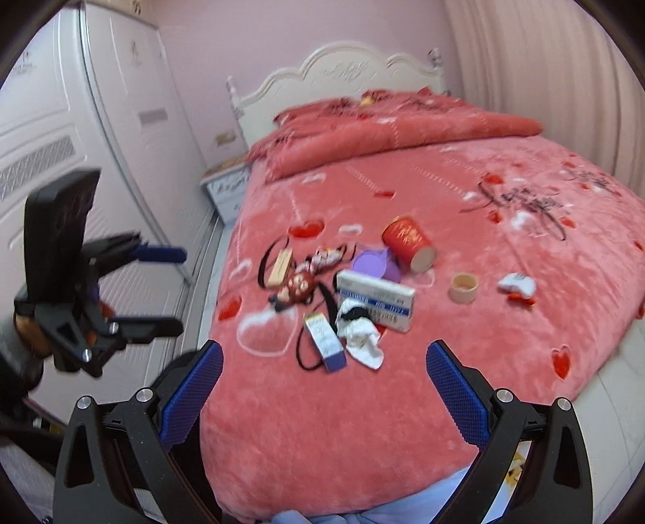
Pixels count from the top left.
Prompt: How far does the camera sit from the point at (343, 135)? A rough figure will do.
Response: 85 cm

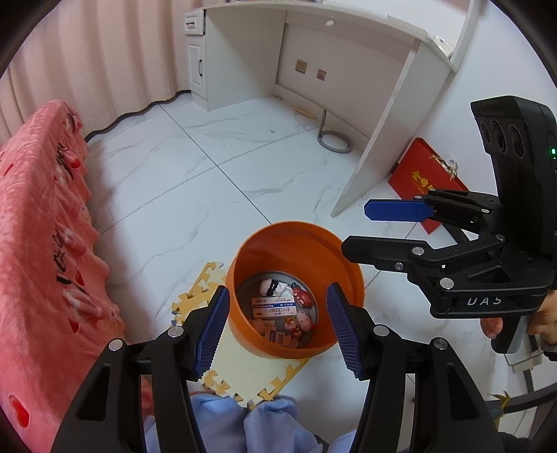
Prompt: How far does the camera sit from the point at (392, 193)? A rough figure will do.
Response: 96 cm

